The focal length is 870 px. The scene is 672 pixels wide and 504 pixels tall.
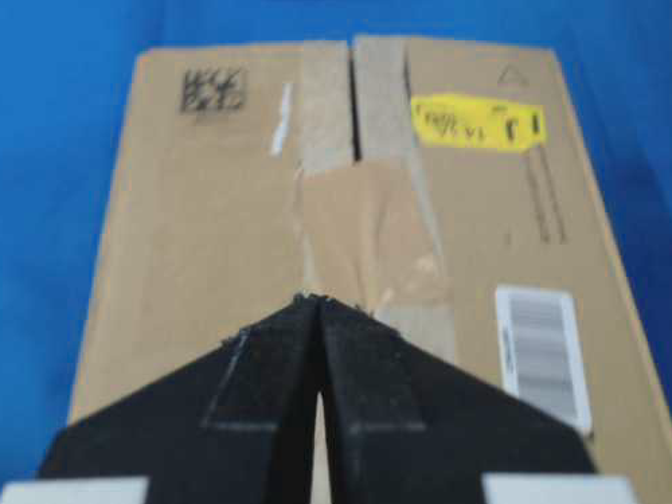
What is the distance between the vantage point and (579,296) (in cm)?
35.2

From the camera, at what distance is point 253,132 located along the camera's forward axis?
398 mm

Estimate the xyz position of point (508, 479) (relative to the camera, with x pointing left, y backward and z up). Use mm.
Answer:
(-17, -86, -22)

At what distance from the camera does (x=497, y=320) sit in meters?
0.339

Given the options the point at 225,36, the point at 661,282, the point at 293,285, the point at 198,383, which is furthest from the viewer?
the point at 225,36

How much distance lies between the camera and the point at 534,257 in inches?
14.32

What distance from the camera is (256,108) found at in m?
0.409

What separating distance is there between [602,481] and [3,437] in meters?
0.387

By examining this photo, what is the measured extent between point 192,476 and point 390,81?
1.177ft

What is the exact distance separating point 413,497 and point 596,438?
0.243 metres

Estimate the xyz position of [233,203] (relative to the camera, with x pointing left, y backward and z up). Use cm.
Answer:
(4.4, -37.1, 2.1)

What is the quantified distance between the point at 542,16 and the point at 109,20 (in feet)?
1.049

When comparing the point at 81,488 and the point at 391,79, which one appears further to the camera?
the point at 391,79

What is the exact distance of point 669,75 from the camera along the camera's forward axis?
0.620m

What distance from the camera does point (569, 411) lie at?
1.029ft

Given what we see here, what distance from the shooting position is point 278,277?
0.345 meters

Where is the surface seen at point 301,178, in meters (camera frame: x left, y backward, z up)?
(0.015, -0.378, 0.032)

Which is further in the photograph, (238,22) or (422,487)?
(238,22)

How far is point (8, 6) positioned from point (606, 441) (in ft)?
1.777

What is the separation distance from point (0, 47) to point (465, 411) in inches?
23.39

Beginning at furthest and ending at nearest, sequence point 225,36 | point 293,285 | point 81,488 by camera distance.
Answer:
point 225,36
point 293,285
point 81,488

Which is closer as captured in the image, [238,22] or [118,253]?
[118,253]

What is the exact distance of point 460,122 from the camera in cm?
41.3
